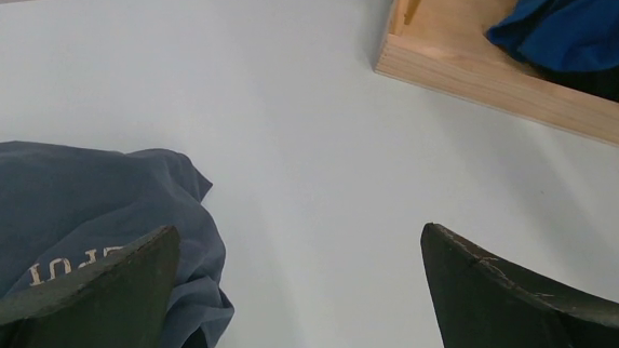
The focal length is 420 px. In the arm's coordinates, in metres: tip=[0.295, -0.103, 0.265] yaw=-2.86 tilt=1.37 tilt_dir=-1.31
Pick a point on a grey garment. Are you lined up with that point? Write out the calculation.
Grey garment: pixel (42, 210)
Where the gripper would land, going straight down: (266, 340)
Gap right in the picture: about -0.182 m
Gap up in the picture: about 0.082 m
Picture right, in the arm's axes = (cos(yaw), sin(yaw)) = (cos(-2.86), sin(-2.86)) = (-0.961, -0.278)
Picture up, in the arm's axes = (-sin(yaw), cos(yaw)) = (0.278, -0.961)
Move = gap right * picture right + gap up * picture up = -0.182 * (-0.961, -0.278) + 0.082 * (0.278, -0.961) = (0.198, -0.028) m
Goal = tip + move = (0.295, -0.103) + (0.198, -0.028) = (0.493, -0.131) m
Distance to move = sqrt(0.198^2 + (-0.028)^2) = 0.200 m
Lined up (within 0.02 m)? 0.200 >= 0.02, so no
